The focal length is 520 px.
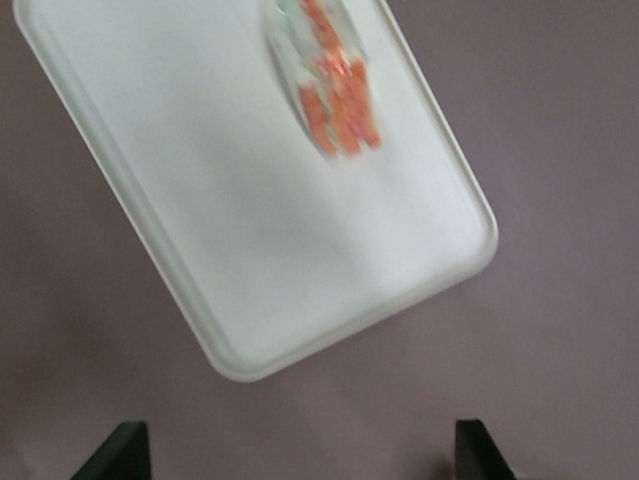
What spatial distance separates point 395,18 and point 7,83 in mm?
329

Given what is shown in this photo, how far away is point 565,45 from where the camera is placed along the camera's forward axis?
400mm

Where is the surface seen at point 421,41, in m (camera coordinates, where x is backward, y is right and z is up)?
(-0.411, 0.081, 0.157)

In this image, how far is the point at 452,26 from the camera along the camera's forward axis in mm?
407

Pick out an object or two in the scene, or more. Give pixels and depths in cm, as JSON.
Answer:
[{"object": "tray", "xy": [201, 179], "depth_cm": 44.1}, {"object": "sandwich", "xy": [324, 69], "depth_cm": 41.3}]

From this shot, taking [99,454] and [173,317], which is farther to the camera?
[173,317]

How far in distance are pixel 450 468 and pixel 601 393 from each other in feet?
0.476

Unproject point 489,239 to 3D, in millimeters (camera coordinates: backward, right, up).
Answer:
(-422, 139, 0)

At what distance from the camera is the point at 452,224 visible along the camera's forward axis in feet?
1.392

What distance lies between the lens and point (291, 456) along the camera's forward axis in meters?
0.466

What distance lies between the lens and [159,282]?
1.502 ft

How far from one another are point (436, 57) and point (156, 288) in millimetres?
303

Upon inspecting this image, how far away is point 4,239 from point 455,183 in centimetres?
39.3

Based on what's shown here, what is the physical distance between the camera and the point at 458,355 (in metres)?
0.439

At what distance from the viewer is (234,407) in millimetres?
465

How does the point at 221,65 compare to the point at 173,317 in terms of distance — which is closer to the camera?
the point at 221,65

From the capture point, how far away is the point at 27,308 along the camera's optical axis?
473mm
